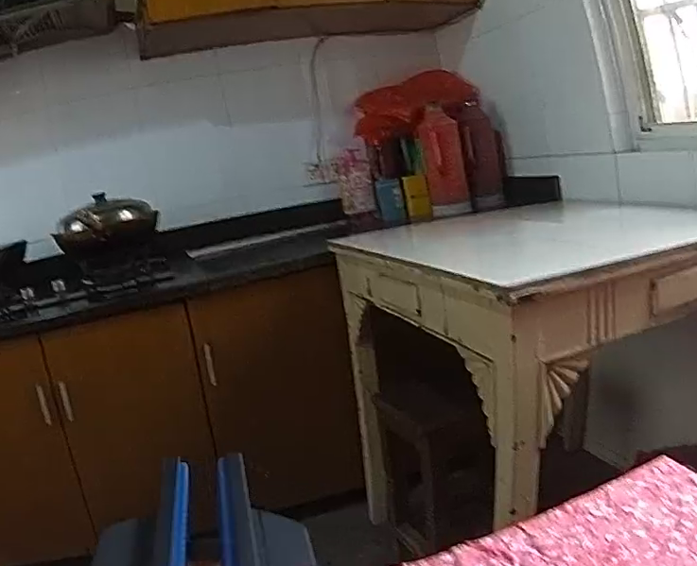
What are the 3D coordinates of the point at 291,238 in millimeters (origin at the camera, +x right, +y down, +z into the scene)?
(-179, -142, 1850)

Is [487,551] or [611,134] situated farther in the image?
[611,134]

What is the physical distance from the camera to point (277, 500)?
5.025ft

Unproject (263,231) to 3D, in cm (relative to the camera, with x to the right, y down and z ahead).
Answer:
(-28.6, -17.4, 196.2)

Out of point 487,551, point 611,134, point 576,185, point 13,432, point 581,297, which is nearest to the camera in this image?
point 487,551

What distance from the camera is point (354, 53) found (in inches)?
79.75

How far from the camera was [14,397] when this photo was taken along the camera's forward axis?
1.23m

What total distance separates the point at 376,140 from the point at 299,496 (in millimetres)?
1173

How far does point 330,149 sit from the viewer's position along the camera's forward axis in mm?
2030

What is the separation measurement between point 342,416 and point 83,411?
68.6 centimetres

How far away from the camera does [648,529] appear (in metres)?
0.48

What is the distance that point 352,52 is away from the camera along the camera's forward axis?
2.02 m

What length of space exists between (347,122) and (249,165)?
0.40m

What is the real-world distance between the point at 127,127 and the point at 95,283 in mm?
617

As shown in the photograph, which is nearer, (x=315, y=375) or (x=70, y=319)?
(x=70, y=319)

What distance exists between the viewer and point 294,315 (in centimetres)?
146.4

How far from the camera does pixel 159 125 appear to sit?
5.928 ft

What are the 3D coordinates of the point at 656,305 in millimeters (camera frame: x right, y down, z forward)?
(498, 24, 835)

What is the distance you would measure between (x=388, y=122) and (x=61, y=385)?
130.9 cm

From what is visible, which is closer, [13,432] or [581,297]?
[581,297]

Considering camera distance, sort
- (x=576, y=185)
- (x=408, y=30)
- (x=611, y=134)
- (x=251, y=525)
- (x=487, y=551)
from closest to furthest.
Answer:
(x=251, y=525) → (x=487, y=551) → (x=611, y=134) → (x=576, y=185) → (x=408, y=30)

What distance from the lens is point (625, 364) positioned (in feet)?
5.14

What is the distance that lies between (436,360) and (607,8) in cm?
108.9
